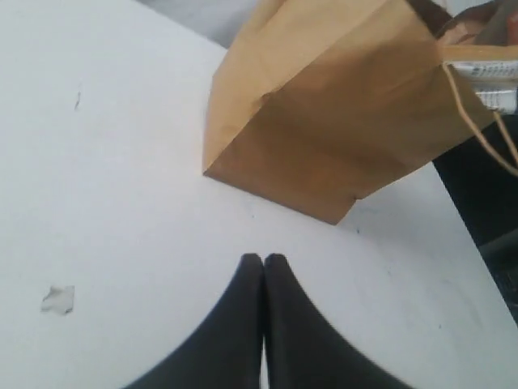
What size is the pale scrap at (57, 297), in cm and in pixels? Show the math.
Real size ~ 1.9 cm
Edges: (57, 286), (57, 314)
Size in the image = 314 - 286 = 28 px
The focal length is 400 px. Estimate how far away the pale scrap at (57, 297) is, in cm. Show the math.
Distance = focal length * real size / size in the image = 400 * 1.9 / 28 = 27.1 cm
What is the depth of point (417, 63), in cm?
34.1
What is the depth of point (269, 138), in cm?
41.2
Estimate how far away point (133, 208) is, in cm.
36.7
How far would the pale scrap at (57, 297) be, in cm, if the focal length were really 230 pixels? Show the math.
Distance = focal length * real size / size in the image = 230 * 1.9 / 28 = 15.6 cm
